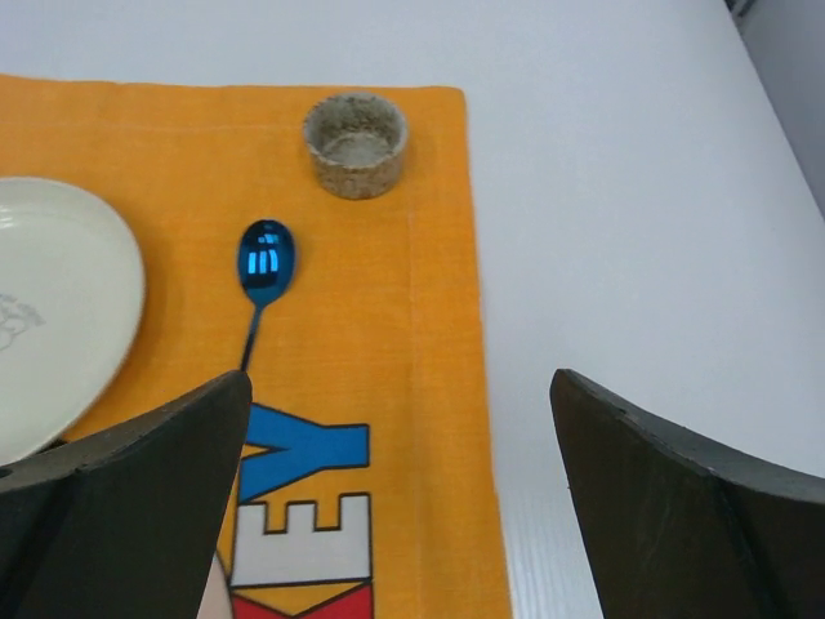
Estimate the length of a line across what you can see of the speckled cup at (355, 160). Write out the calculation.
True span ≈ 7.8 cm
Edges: (355, 92), (355, 199)
Apparent span = 199 - 92 = 107 px
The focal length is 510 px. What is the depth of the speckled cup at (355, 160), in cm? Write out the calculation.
Depth = focal length × true span / apparent span = 510 × 7.8 / 107 = 37.2 cm
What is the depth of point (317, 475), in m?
0.28
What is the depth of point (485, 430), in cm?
29.6
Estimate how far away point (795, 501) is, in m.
0.06
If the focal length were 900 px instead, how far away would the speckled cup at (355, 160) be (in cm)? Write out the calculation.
Depth = focal length × true span / apparent span = 900 × 7.8 / 107 = 65.6 cm
